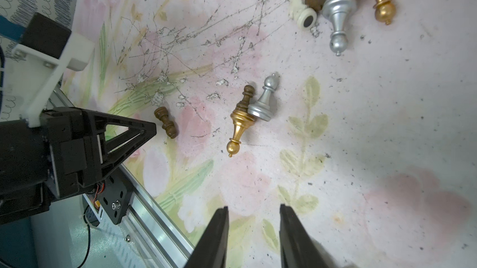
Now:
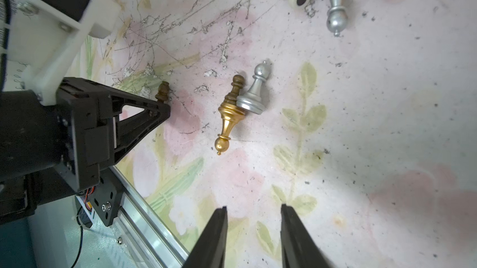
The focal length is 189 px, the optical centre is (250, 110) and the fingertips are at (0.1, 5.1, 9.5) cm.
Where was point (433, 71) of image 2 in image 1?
[420, 88]
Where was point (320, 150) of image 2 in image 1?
[322, 154]
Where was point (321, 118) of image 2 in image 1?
[323, 126]
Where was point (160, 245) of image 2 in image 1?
[167, 241]
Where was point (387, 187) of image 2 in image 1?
[380, 188]
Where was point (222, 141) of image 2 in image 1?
[234, 144]
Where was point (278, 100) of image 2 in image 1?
[285, 109]
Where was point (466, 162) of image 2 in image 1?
[447, 167]
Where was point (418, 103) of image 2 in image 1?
[407, 115]
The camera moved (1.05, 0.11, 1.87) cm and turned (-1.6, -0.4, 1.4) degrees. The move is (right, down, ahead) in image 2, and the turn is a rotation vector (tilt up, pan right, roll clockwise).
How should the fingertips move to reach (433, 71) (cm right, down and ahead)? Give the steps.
Match in image 1: (420, 88)
Lens distortion: small
Without the rotation = (420, 88) rotated by (1.6, 0.4, -1.4) degrees = (422, 78)
Shift in x = 422 - 433 = -11 px
Pixels from centre = 422 - 250 = 172 px
Depth = (focal length × move right - pixels from centre × move ahead) / shift = (189 × 1.05 - 172 × 1.87) / (-11) = (198.45 - 321.64) / (-11) = -123.19 / (-11) = 11.2 cm
Right of the camera = (x - centre x) × depth / focal length = (433 - 250) × 11.2 / 189 = 10.8 cm
Down from the camera = (y - centre y) × depth / focal length = (71 - 110) × 11.2 / 189 = -2.3 cm
Offset = (right, down, depth) - fingertips = (10.8, -2.3, 11.2) - (0.1, 5.1, 9.5) = (10.7, -7.4, 1.7) cm
Would closing now pinch that exact spot? no
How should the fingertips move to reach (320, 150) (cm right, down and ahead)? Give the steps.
Match in image 1: (322, 154)
Lens distortion: small
Without the rotation = (322, 154) rotated by (1.6, 0.4, -1.4) degrees = (324, 147)
Shift in x = 324 - 320 = 4 px, too small to triangulate
Estimated depth ≈ 14.6 cm
Right of the camera ≈ 5.4 cm
Down from the camera ≈ 2.9 cm
Offset = (right, down, depth) - fingertips = (5.4, 2.9, 14.6) - (0.1, 5.1, 9.5) = (5.3, -2.2, 5.1) cm
Would closing now pinch that exact spot? no
